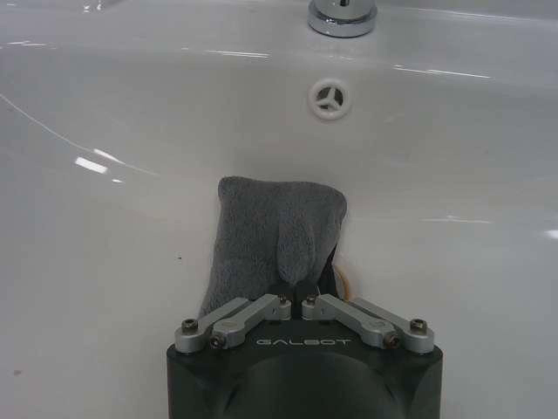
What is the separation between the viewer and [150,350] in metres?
0.215

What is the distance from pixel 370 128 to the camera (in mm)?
233

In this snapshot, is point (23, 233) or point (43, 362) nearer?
point (43, 362)

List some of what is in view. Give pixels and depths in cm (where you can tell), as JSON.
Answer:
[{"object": "dark grey towel", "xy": [274, 236]}, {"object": "washbasin", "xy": [105, 228], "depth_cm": 26.4}]

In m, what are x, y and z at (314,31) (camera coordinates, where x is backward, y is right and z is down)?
(-0.241, 0.029, -0.129)

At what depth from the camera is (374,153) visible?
0.793ft

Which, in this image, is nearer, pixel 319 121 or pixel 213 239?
pixel 319 121

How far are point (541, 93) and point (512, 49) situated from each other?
45mm

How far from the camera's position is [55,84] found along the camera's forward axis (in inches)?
9.51

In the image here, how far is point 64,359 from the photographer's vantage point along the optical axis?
210 millimetres

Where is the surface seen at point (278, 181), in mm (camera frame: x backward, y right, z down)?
(-259, 3, -24)

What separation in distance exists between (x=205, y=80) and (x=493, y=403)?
0.883 feet

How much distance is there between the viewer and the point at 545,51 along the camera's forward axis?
0.227 m

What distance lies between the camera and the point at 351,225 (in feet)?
0.869

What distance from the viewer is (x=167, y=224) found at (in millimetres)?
269

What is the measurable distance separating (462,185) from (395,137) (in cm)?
6.2

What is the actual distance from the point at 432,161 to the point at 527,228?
8.7cm
